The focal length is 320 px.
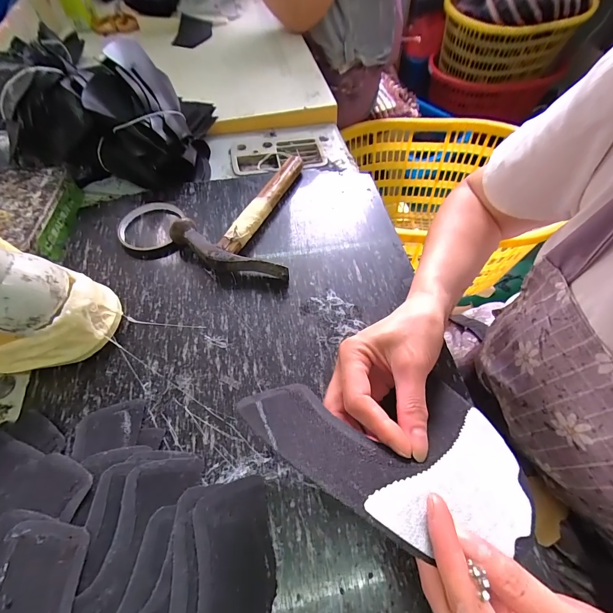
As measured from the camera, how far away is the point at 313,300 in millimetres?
347

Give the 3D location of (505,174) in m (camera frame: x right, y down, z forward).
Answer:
(0.174, -0.115, 0.282)

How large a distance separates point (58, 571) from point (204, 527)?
89 mm

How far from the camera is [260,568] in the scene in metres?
0.224

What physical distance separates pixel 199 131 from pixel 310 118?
20.0 centimetres

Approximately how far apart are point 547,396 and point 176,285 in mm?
357

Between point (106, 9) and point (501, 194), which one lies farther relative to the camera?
point (106, 9)

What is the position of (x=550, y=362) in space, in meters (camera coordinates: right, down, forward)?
(0.177, 0.041, 0.234)

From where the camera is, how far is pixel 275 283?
0.362 meters

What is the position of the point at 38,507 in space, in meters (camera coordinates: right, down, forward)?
(-0.190, 0.143, 0.228)

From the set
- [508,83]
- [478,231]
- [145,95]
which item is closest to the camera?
[478,231]

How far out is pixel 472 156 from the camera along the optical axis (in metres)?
1.014

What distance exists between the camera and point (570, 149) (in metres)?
0.228

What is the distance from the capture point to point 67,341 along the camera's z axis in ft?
0.934

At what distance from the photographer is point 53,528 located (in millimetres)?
218

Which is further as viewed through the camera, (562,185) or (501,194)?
(501,194)

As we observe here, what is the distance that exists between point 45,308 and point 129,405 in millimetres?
106

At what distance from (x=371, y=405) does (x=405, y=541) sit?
0.072m

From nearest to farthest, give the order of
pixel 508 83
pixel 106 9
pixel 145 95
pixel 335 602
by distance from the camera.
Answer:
pixel 335 602 < pixel 145 95 < pixel 106 9 < pixel 508 83

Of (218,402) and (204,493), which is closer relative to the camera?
(204,493)

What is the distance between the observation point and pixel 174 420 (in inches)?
11.04

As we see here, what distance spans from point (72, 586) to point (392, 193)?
4.006ft

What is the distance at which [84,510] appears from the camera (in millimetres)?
230
